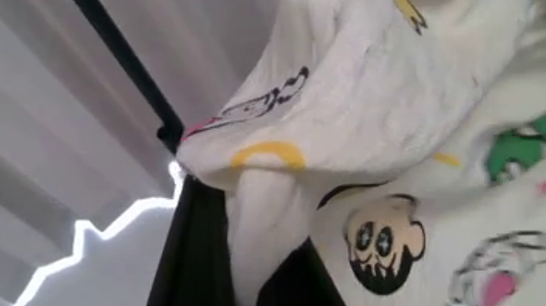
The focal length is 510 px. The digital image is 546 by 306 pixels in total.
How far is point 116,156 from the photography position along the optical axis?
3.906 feet

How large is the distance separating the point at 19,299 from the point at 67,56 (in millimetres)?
792

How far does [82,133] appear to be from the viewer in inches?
42.77

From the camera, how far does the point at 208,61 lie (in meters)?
1.138

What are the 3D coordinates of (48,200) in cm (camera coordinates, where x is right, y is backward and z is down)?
(-56.3, -117.6, 11.7)

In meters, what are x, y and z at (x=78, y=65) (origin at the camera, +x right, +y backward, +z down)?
(-0.404, -0.995, -0.183)

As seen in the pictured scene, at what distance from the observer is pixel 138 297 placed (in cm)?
126.1

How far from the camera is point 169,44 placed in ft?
3.491

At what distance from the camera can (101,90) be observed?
3.495ft

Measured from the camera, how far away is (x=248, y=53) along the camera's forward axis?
118.0 centimetres

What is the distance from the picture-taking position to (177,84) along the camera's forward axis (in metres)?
1.152

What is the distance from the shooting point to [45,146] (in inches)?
41.83

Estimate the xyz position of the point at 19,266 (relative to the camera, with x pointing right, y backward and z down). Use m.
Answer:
(-0.705, -1.276, 0.316)
